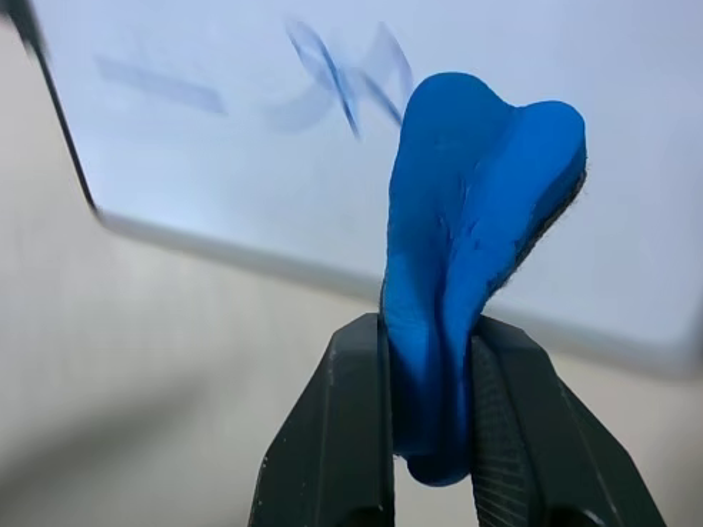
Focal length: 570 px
**Which lies at a shorter distance from the camera: the spot at pixel (409, 170) or the spot at pixel (76, 420)?**
spot at pixel (409, 170)

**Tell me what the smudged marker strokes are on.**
The smudged strokes are on the white board.

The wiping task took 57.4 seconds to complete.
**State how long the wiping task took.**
57.4 seconds

**What's the z-distance of the spot at pixel (229, 364) from the camera, in centimetres?**
23.4

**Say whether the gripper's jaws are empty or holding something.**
The jaws are holding something.

**Depth ordering question: the spot at pixel (375, 389) in front of the pinched bright blue eraser at (472, 243) relative to the camera?**
Yep.

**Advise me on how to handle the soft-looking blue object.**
Grip it firmly enough that it doesn't slip, but avoid squeezing it harder than needed because it looks soft.

